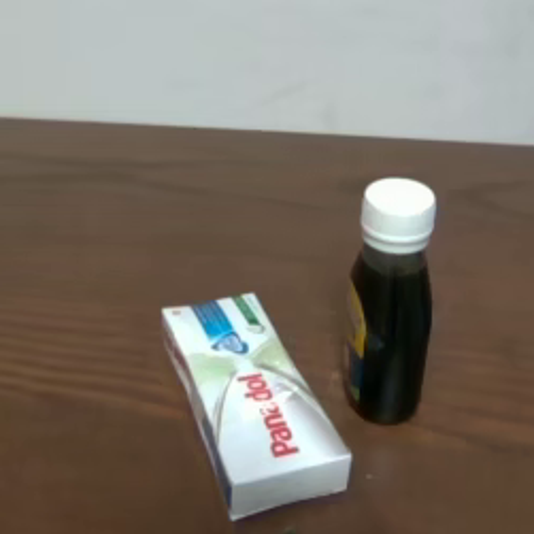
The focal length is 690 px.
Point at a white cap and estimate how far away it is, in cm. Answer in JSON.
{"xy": [401, 201], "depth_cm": 27.6}
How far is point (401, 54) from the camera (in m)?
0.550
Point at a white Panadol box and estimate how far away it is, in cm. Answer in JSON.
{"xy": [277, 452], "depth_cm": 27.3}
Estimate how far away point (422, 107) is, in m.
0.574
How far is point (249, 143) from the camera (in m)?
0.595
